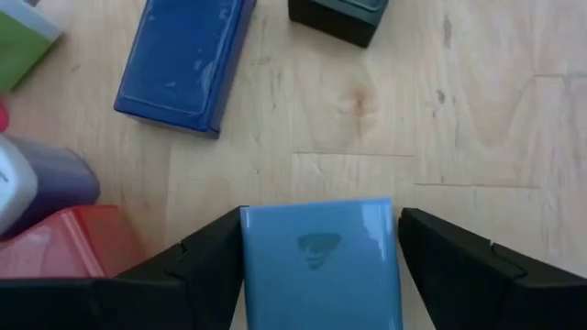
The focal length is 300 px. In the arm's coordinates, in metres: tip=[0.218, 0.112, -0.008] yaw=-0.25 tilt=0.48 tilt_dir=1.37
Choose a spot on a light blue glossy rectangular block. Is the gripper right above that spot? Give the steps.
Light blue glossy rectangular block: pixel (321, 267)
Where the gripper would land: (323, 215)
Offset right in the picture ≈ -0.002 m
Offset up in the picture ≈ -0.013 m
Picture right, in the arm's axes = (cos(yaw), sin(yaw)) = (cos(-0.25), sin(-0.25)) = (0.969, -0.247)
Picture up, in the arm's axes = (-sin(yaw), cos(yaw)) = (0.247, 0.969)
Move = offset right · picture right + offset up · picture up = -0.002 · (0.969, -0.247) + (-0.013) · (0.247, 0.969) = (-0.005, -0.012) m
Target = tip + move = (0.218, 0.112) + (-0.005, -0.012) = (0.213, 0.100) m
Distance to move = √((-0.005)² + (-0.012)²) = 0.013 m
Lined up (within 0.02 m)? 0.013 < 0.02, so yes
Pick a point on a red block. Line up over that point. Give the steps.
Red block: pixel (64, 242)
Where the gripper would land: (323, 215)
Offset right in the picture ≈ -0.076 m
Offset up in the picture ≈ -0.007 m
Picture right, in the arm's axes = (cos(yaw), sin(yaw)) = (cos(-0.25), sin(-0.25)) = (0.969, -0.247)
Picture up, in the arm's axes = (-sin(yaw), cos(yaw)) = (0.247, 0.969)
Move = offset right · picture right + offset up · picture up = -0.076 · (0.969, -0.247) + (-0.007) · (0.247, 0.969) = (-0.075, 0.012) m
Target = tip + move = (0.218, 0.112) + (-0.075, 0.012) = (0.143, 0.124) m
Distance to move = √((-0.075)² + 0.012²) = 0.076 m
Lined up to begin with (within 0.02 m)? 0.076 ≥ 0.02, so no
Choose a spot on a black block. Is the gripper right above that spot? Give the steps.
Black block: pixel (338, 19)
Where the gripper would land: (323, 215)
Offset right in the picture ≈ 0.006 m
Offset up in the picture ≈ 0.071 m
Picture right, in the arm's axes = (cos(yaw), sin(yaw)) = (cos(-0.25), sin(-0.25)) = (0.969, -0.247)
Picture up, in the arm's axes = (-sin(yaw), cos(yaw)) = (0.247, 0.969)
Move = offset right · picture right + offset up · picture up = 0.006 · (0.969, -0.247) + 0.071 · (0.247, 0.969) = (0.023, 0.067) m
Target = tip + move = (0.218, 0.112) + (0.023, 0.067) = (0.241, 0.179) m
Distance to move = √(0.023² + 0.067²) = 0.071 m
Lined up (within 0.02 m)? 0.071 ≥ 0.02, so no
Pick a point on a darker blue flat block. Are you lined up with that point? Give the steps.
Darker blue flat block: pixel (188, 59)
Where the gripper would land: (323, 215)
Offset right in the picture ≈ -0.046 m
Offset up in the picture ≈ 0.052 m
Picture right, in the arm's axes = (cos(yaw), sin(yaw)) = (cos(-0.25), sin(-0.25)) = (0.969, -0.247)
Picture up, in the arm's axes = (-sin(yaw), cos(yaw)) = (0.247, 0.969)
Move = offset right · picture right + offset up · picture up = -0.046 · (0.969, -0.247) + 0.052 · (0.247, 0.969) = (-0.032, 0.062) m
Target = tip + move = (0.218, 0.112) + (-0.032, 0.062) = (0.186, 0.174) m
Distance to move = √((-0.032)² + 0.062²) = 0.070 m
Lined up (within 0.02 m)? 0.070 ≥ 0.02, so no
